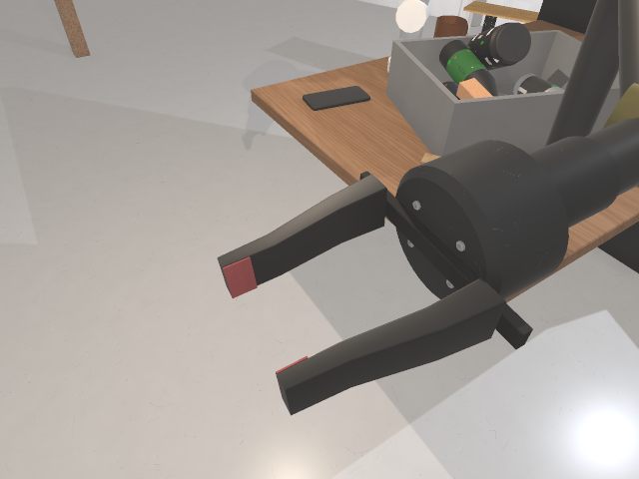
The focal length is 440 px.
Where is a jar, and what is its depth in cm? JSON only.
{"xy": [501, 45], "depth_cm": 84.6}
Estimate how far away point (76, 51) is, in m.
2.727
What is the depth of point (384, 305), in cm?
135.0
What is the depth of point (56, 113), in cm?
221.7
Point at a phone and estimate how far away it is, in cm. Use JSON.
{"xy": [335, 98], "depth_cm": 97.5}
